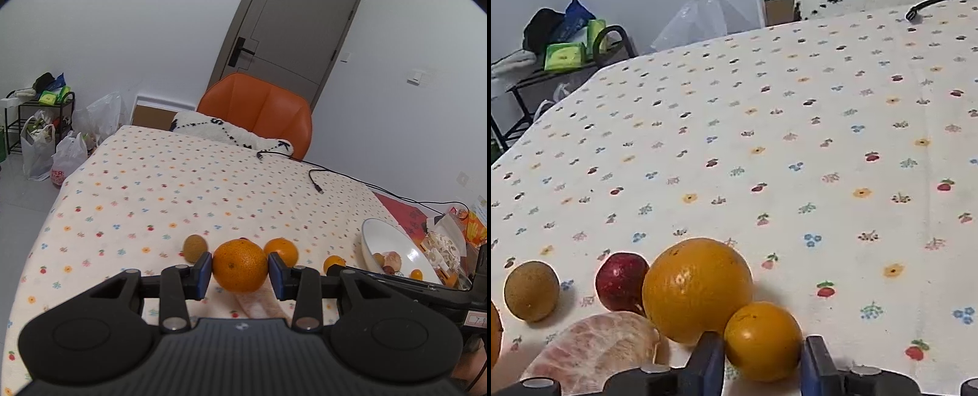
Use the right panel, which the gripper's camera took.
Operator: Report the depth value at the point at (x=549, y=237).
Robot: 0.292 meters
Operator: Looking at this photo, what's the depth of the point at (x=882, y=346)?
Robot: 0.168 meters
Operator: Which is nearer to the camera, would you say: the point at (x=538, y=35) or the point at (x=684, y=97)?
Robot: the point at (x=684, y=97)
Operator: Is the point at (x=784, y=360) more in the foreground than the point at (x=812, y=188)? Yes or no?
Robot: yes
Operator: Is the separation between the point at (x=678, y=223) and the camera under 0.2 meters? Yes or no?
Robot: no
Operator: What is the true 3D distance from the point at (x=684, y=97) to the point at (x=812, y=188)?
Robot: 0.179 meters
Operator: What's the spatial distance between the point at (x=538, y=35) and the point at (x=784, y=360)?
Robot: 1.922 meters
Operator: Could you work out the distance between the point at (x=882, y=346) and the point at (x=549, y=237)?
Robot: 0.198 meters
